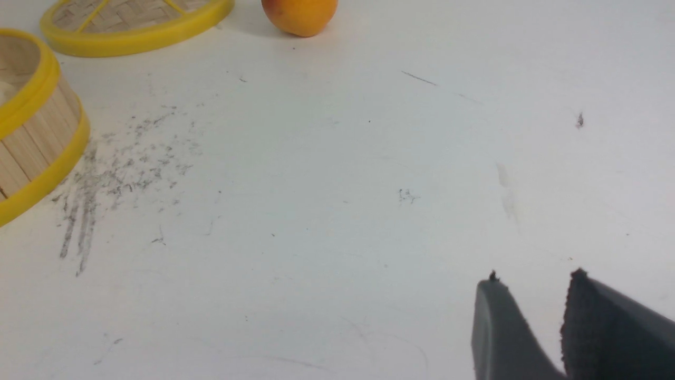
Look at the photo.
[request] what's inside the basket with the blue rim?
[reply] the basket's rim is actually yellow, not blue, and only a bit of something pale shows inside it.
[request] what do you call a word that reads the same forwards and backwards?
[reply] a palindrome
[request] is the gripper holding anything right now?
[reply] no, it's empty
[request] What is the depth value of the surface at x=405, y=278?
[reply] About 26.9 cm
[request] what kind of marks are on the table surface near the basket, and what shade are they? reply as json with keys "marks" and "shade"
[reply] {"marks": "scuffs and smudges", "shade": "dark grey"}
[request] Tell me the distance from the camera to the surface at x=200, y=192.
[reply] About 34.2 cm
